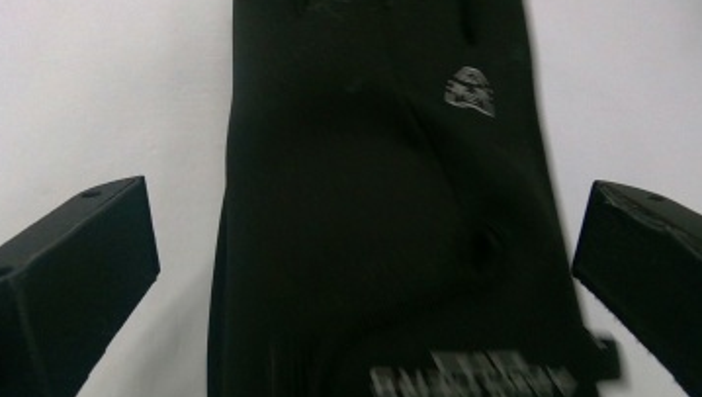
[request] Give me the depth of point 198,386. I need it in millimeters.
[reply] 114
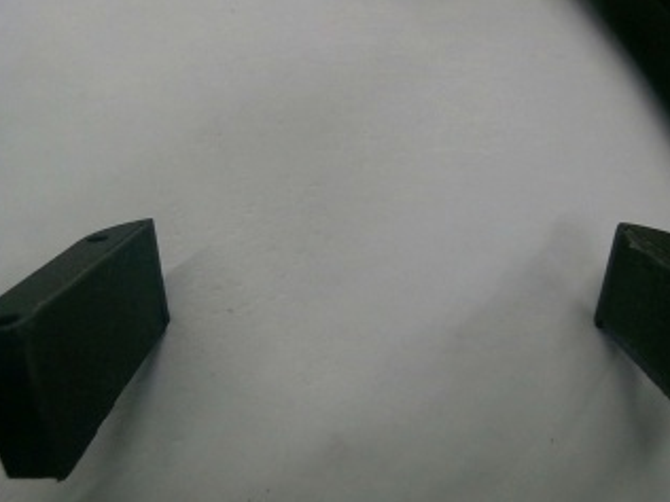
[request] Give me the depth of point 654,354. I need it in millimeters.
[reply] 74
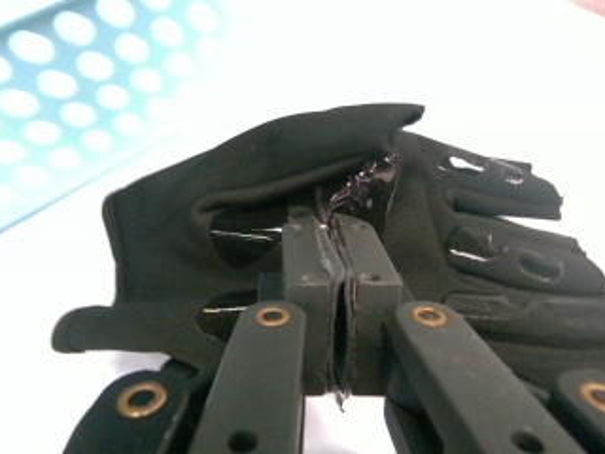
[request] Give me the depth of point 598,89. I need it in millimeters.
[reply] 210
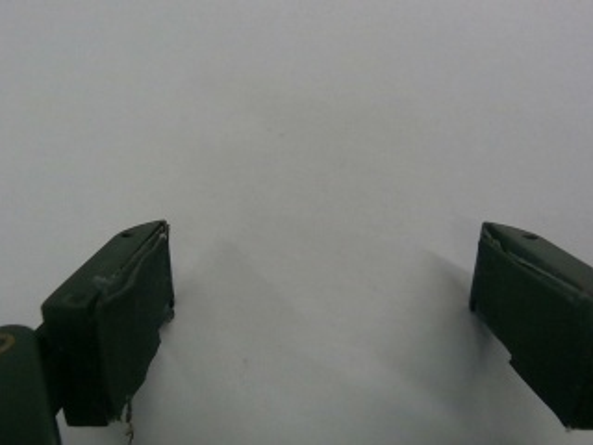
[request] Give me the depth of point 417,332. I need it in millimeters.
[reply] 108
